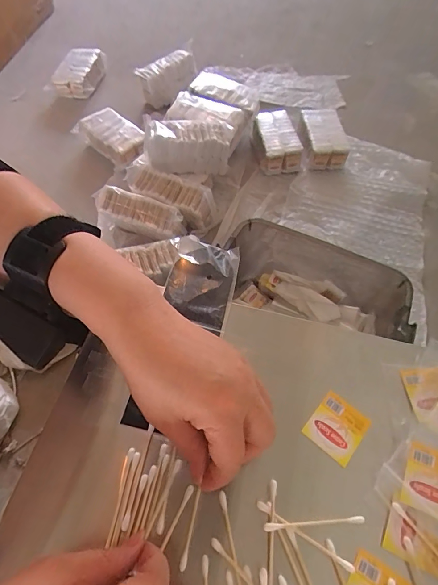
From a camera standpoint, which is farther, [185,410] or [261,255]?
[261,255]

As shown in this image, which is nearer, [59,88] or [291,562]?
[291,562]

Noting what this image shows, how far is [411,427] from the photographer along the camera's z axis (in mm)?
273

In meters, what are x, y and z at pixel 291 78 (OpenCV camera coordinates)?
(0.271, -0.797, 1.300)

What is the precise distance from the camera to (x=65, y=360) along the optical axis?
75.2cm

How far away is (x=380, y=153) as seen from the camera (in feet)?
3.52

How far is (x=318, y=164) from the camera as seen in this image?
41.41 inches

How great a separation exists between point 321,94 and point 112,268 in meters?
1.37

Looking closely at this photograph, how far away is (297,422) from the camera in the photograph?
0.28 m

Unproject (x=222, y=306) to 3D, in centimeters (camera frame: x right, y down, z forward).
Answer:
(0.4, 1.3, 32.5)

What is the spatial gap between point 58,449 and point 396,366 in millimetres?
283

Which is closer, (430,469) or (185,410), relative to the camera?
(185,410)

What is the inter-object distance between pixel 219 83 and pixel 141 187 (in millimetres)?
467

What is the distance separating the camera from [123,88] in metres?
1.25

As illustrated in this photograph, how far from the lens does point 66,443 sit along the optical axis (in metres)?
0.27

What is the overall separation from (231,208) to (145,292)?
0.83 metres

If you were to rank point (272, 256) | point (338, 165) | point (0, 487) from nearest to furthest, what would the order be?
point (0, 487)
point (272, 256)
point (338, 165)

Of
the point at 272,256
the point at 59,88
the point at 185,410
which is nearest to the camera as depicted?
the point at 185,410

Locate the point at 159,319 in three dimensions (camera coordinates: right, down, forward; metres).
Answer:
(-0.039, 0.018, 0.231)

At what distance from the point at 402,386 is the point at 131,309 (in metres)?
0.23

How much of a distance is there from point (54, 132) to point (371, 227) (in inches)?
44.14

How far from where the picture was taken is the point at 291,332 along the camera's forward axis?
12.32 inches

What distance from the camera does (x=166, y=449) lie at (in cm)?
26.5
